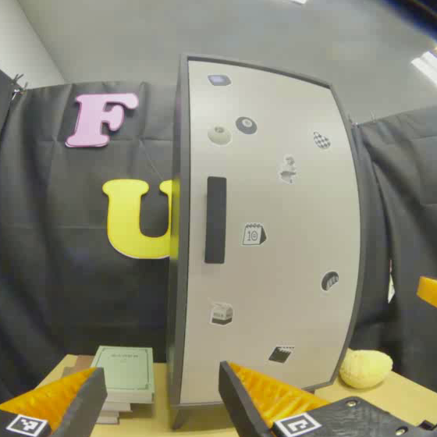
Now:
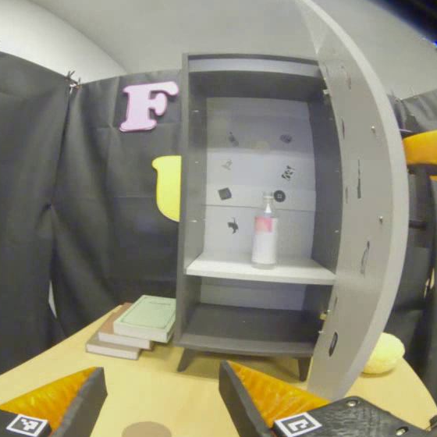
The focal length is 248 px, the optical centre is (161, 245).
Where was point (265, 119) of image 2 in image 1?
hidden
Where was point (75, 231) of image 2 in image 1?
[6, 268]
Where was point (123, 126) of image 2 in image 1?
[70, 140]
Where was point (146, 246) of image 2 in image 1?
[95, 286]
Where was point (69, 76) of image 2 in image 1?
[15, 79]
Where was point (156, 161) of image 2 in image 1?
[108, 185]
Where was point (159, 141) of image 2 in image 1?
[112, 161]
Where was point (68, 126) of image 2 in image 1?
[4, 137]
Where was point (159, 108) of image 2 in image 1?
[114, 123]
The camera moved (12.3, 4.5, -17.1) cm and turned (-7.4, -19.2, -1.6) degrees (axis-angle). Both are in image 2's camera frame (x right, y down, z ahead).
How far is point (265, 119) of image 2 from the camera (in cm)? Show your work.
In image 1: hidden, so can't triangulate
Depth ≈ 71.0 cm
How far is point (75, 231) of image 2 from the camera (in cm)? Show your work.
In image 1: (6, 268)
Lens distortion: too large to triangulate
Depth ≈ 113.3 cm
